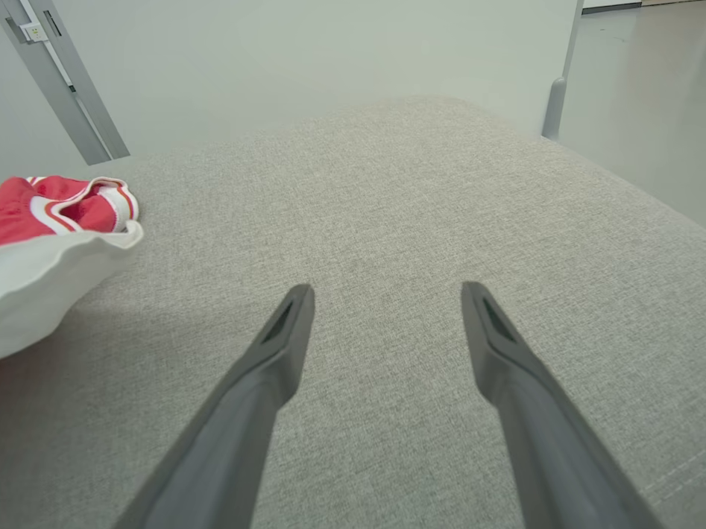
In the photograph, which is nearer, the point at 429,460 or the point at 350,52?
the point at 429,460

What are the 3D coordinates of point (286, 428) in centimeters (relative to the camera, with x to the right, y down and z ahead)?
(-3.0, 7.3, 16.5)

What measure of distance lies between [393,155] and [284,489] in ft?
0.902

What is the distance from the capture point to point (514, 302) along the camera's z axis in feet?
0.663

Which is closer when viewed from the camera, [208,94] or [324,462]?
[324,462]

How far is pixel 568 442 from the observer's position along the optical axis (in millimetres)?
61

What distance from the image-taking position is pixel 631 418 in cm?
15.7

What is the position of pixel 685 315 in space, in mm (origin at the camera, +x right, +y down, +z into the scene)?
(186, 29, 191)

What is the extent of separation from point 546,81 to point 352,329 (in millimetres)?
936

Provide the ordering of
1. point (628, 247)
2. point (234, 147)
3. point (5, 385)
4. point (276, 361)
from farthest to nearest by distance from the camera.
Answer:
point (234, 147) > point (628, 247) > point (5, 385) > point (276, 361)

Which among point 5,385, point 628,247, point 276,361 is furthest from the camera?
point 628,247

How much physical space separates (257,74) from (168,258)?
54.6 cm

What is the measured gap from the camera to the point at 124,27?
0.578 m

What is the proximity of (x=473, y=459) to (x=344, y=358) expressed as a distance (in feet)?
0.242

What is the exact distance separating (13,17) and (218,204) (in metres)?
0.559

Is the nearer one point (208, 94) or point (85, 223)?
point (85, 223)

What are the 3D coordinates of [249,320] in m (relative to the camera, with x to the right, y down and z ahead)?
(-0.057, 0.031, 0.206)

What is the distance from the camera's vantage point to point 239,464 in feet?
0.205

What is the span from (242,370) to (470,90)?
890mm

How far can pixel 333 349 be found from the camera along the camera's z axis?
190 mm

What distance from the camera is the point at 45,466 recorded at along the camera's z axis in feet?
0.528

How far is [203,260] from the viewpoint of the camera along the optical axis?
245 millimetres

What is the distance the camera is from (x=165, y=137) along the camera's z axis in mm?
691
